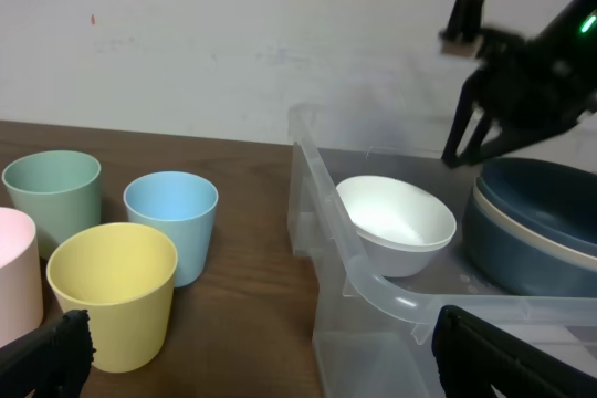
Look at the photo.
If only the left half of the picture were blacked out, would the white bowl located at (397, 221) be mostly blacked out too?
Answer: no
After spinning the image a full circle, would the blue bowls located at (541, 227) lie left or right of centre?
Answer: right
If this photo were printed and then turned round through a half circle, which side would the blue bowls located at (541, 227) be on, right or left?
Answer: left
